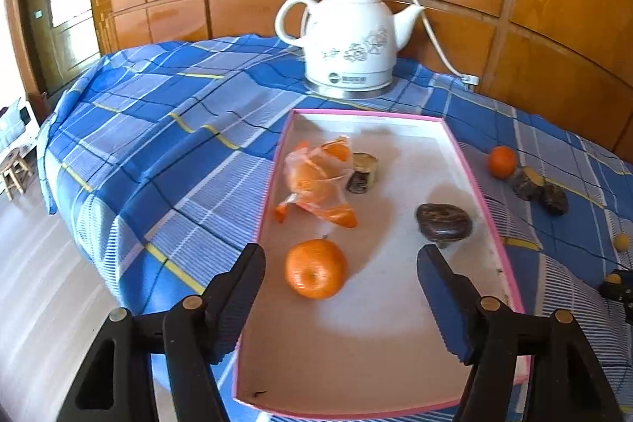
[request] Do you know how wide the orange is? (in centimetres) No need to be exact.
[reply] 4
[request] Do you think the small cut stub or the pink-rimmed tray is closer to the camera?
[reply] pink-rimmed tray
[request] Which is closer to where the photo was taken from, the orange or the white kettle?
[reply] orange
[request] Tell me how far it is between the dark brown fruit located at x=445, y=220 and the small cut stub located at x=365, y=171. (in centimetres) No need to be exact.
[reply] 8
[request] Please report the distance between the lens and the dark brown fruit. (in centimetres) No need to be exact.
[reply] 20
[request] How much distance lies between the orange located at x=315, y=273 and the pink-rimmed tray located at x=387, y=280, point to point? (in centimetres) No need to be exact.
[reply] 6
